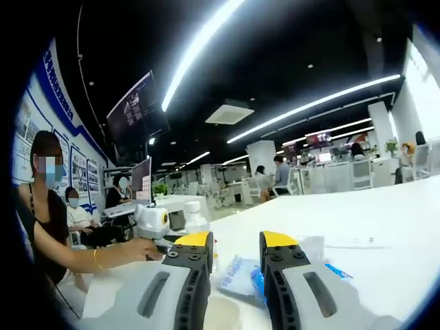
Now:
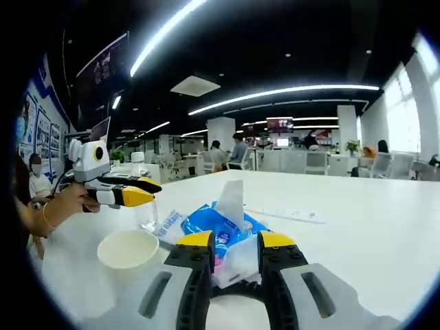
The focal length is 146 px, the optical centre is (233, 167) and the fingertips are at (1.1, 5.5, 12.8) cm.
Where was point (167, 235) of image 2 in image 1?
[233, 283]
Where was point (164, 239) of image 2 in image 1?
[230, 288]
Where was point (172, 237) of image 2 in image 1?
[238, 285]
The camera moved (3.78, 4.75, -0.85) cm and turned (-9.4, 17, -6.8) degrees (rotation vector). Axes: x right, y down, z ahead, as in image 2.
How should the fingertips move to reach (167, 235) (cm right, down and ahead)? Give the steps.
In image 1: (233, 283)
Lens distortion: too large to triangulate
Depth by eye ≈ 23.4 cm
Right of the camera ≈ -12.5 cm
Down from the camera ≈ 12.9 cm
From the fingertips = (right, down, depth) - fingertips = (-12.5, 12.9, 23.4) - (1.1, 5.5, 12.8) = (-13.6, 7.4, 10.6) cm
If I closed now, would that point be between the fingertips? no
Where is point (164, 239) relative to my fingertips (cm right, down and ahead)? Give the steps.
In image 1: (230, 288)
Lens distortion: too large to triangulate
Depth by eye ≈ 22.2 cm
Right of the camera ≈ -12.6 cm
Down from the camera ≈ 13.2 cm
From the fingertips = (right, down, depth) - fingertips = (-12.6, 13.2, 22.2) - (1.1, 5.5, 12.8) = (-13.7, 7.7, 9.4) cm
If I closed now, would that point be between the fingertips? no
